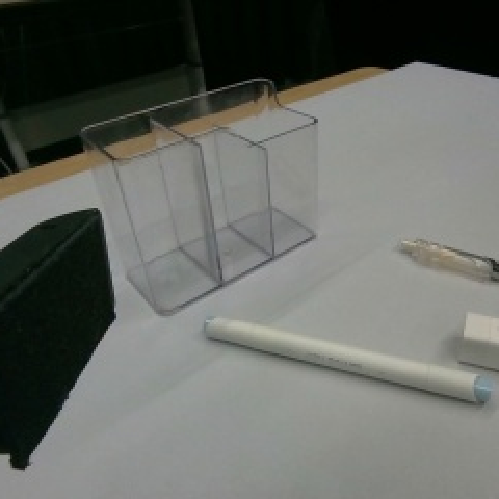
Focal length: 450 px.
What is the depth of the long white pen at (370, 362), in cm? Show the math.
Actual size ≈ 14.6 cm
Edges: (204, 322), (489, 392)
Size in the image = sqrt((489 - 204)^2 + (392 - 322)^2) = 293 px
Distance = focal length * actual size / size in the image = 450 * 14.6 / 293 = 22.4 cm
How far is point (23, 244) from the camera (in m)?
0.078
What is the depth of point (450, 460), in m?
0.188
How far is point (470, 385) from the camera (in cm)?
20.5
